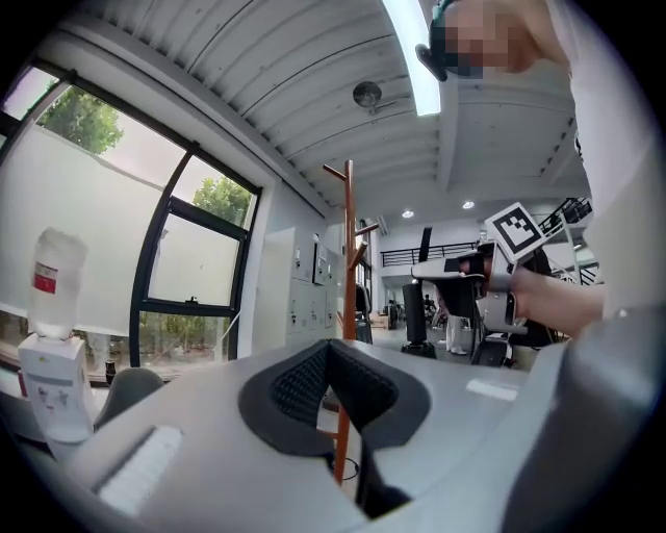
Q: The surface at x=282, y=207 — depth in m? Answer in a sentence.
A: Measured from the camera, the surface at x=282, y=207 is 1.87 m away.
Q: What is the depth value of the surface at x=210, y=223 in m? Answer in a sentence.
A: In this image, the depth of the surface at x=210, y=223 is roughly 1.24 m.
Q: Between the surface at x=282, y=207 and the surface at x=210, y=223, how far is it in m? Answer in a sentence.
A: Taking depth into account, the surface at x=210, y=223 and the surface at x=282, y=207 are 0.88 m apart.
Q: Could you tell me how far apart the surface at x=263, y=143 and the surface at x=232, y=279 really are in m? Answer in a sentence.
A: The real-world distance between the surface at x=263, y=143 and the surface at x=232, y=279 is approximately 1.53 m.
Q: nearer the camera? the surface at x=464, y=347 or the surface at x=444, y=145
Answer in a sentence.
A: Between the surface at x=464, y=347 and the surface at x=444, y=145, the one more in the foreground is the surface at x=444, y=145.
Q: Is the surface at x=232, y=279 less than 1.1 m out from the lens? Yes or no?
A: no
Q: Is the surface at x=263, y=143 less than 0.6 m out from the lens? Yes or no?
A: no
